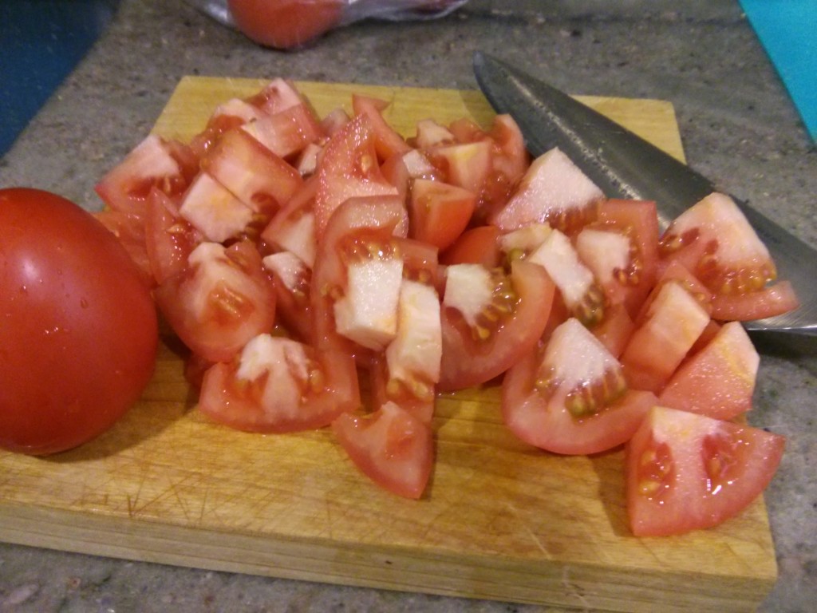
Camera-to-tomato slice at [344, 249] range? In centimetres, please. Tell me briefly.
Estimated at 29.8 cm.

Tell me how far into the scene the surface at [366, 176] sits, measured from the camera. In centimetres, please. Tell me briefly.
About 31.4 cm from the camera.

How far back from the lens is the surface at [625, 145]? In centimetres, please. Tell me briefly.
The surface at [625, 145] sits about 36.8 cm away.

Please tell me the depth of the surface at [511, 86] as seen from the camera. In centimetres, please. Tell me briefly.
Roughly 38.7 cm from the viewpoint.

